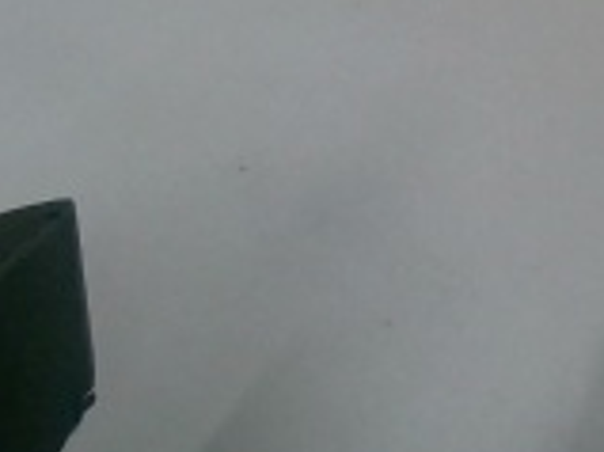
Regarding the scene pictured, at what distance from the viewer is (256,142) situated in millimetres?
157

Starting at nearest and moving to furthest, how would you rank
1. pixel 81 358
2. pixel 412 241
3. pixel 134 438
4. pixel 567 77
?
pixel 81 358 < pixel 134 438 < pixel 412 241 < pixel 567 77

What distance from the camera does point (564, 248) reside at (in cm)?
14.6

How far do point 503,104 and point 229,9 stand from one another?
0.061 meters

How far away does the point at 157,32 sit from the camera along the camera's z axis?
0.172 m

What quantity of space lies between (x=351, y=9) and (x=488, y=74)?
0.034 metres

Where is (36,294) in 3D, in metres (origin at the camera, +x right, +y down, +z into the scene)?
(-0.024, 0.006, 0.079)

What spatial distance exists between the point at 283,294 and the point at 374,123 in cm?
4.2

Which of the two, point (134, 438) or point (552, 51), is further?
point (552, 51)

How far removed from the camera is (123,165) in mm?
152

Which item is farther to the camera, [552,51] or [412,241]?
[552,51]

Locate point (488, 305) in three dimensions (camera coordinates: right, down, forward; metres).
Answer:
(0.032, 0.014, 0.138)

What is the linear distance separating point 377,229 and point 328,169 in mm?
16

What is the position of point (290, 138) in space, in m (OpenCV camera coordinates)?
(-0.002, -0.017, 0.157)

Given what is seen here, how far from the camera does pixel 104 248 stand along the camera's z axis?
0.142 metres

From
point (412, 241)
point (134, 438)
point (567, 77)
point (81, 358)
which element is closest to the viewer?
point (81, 358)

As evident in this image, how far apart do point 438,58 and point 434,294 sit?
57 millimetres

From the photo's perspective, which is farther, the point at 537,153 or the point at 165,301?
the point at 537,153

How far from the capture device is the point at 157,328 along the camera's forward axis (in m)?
0.134

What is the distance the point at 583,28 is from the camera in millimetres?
179

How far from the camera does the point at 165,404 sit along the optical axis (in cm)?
12.8

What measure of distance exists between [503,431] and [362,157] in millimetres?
57

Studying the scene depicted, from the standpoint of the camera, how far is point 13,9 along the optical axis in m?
0.173
